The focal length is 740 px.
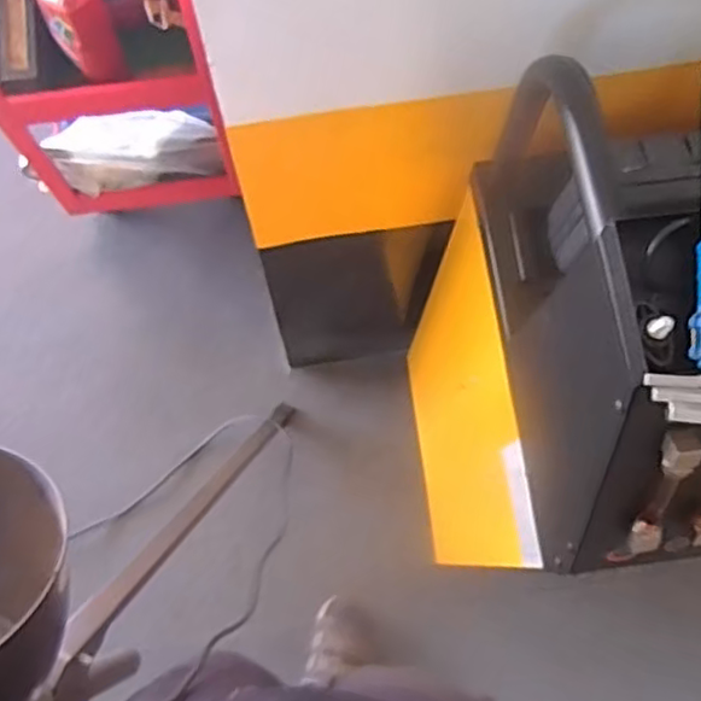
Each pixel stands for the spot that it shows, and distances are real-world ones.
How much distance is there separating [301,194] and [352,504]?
73.3cm

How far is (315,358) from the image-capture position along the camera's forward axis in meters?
1.321

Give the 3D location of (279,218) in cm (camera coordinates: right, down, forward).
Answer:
(-7.5, -13.9, 78.6)

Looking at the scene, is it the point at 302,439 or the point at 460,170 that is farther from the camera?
the point at 302,439

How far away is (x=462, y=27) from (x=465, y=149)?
0.616 feet

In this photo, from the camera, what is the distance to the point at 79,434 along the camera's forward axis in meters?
1.404

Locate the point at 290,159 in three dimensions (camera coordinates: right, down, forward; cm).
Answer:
(-5.6, -17.7, 69.2)

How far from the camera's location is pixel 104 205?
4.369ft

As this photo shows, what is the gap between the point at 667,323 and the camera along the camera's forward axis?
387 mm

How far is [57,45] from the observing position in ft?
3.439

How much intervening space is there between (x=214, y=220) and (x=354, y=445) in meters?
0.487

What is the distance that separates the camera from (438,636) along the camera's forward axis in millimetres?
1339

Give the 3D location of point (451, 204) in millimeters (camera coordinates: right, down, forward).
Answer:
(109, -157, 804)

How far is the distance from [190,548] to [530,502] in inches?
30.87

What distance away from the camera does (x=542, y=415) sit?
58.8 centimetres

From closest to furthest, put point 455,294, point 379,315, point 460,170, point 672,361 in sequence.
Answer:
point 672,361 → point 460,170 → point 455,294 → point 379,315

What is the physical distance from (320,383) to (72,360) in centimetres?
49.2

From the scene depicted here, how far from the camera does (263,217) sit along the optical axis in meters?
0.770

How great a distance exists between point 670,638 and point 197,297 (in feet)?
3.527

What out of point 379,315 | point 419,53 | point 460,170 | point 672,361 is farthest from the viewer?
point 379,315

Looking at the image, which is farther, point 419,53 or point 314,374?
point 314,374

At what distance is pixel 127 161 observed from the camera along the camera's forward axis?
1271 mm

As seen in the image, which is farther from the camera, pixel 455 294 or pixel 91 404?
pixel 91 404
